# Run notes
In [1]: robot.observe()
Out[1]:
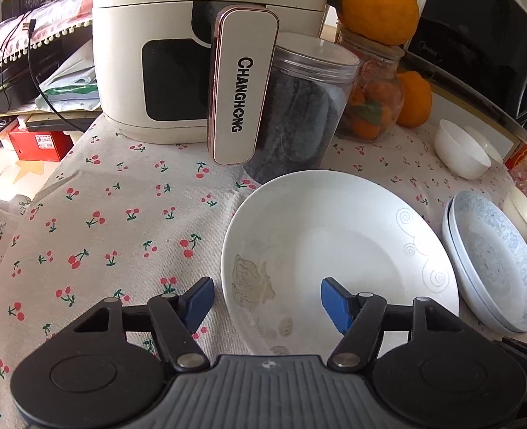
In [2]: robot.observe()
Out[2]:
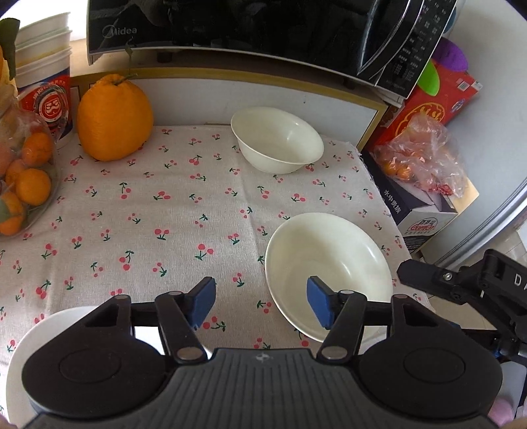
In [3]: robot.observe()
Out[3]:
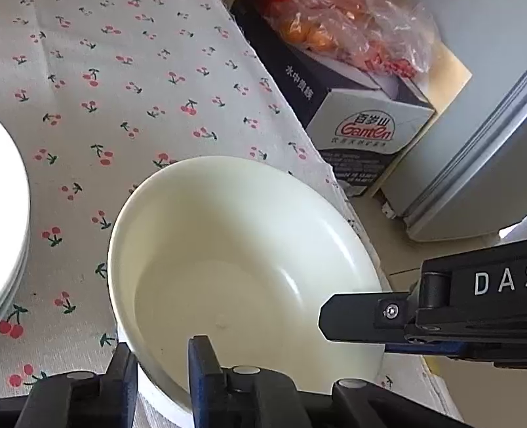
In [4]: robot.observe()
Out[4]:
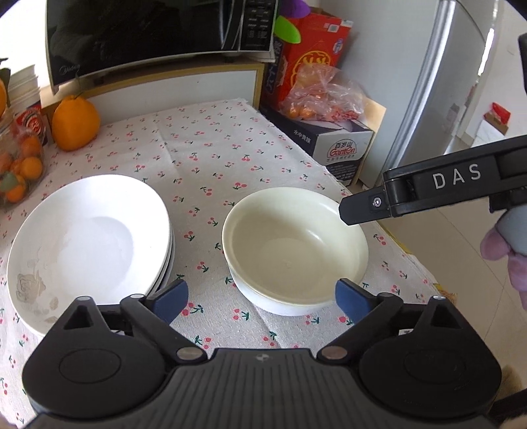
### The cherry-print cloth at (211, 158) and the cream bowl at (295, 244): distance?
about 0.190m

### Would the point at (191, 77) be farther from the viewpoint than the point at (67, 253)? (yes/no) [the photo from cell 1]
yes

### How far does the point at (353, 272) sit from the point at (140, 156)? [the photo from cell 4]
about 0.324m

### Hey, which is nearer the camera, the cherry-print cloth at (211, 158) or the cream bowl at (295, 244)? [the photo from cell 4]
the cream bowl

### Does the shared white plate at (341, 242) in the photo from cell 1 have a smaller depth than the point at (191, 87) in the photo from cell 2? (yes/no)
yes

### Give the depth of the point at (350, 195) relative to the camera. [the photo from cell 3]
about 0.911m

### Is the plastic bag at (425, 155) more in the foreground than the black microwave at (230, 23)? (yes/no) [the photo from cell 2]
no

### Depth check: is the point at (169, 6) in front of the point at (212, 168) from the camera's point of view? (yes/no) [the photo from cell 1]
yes

